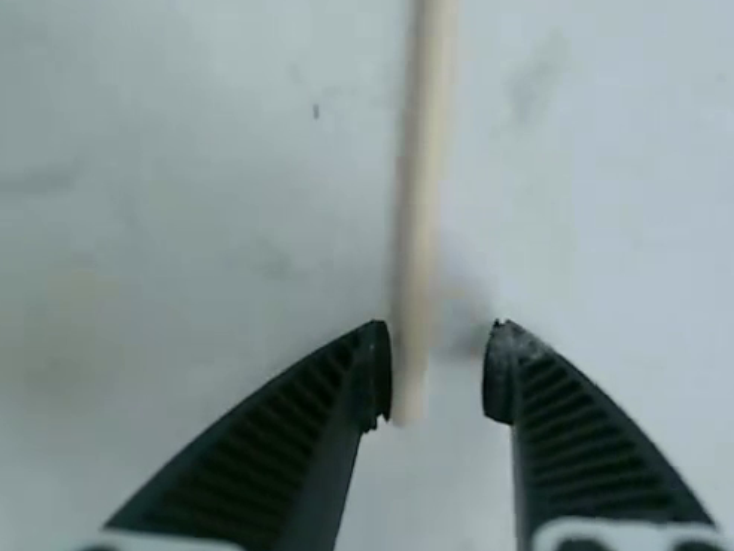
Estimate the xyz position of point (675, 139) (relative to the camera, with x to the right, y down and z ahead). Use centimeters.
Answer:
(6.8, -3.0, 14.2)

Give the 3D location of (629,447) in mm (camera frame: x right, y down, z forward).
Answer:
(39, 26, 98)

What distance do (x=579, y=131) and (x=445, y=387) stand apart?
0.219 feet

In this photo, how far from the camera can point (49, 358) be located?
15.5cm

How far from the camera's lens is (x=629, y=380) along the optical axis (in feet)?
0.525

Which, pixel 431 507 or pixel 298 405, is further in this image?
pixel 431 507

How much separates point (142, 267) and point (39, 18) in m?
0.052

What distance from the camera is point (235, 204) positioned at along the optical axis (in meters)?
0.144

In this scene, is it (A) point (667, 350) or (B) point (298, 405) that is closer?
(B) point (298, 405)

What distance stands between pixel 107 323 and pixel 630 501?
0.113 m

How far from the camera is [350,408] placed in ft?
0.390

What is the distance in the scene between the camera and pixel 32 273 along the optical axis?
0.148 meters

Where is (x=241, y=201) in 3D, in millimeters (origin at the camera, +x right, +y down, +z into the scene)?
(-26, -16, 144)

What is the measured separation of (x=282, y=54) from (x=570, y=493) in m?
0.098

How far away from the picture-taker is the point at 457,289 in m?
0.152

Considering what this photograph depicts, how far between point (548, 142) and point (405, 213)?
3.4 centimetres

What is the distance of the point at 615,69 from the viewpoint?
13.7 centimetres

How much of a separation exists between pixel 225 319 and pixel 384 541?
0.233 ft

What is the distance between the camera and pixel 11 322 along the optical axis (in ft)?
0.497

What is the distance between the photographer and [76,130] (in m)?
0.139
